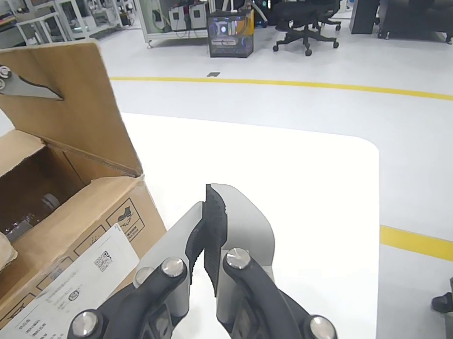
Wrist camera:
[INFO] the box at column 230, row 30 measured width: 0.49 m
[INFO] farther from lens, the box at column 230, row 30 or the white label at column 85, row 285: the box
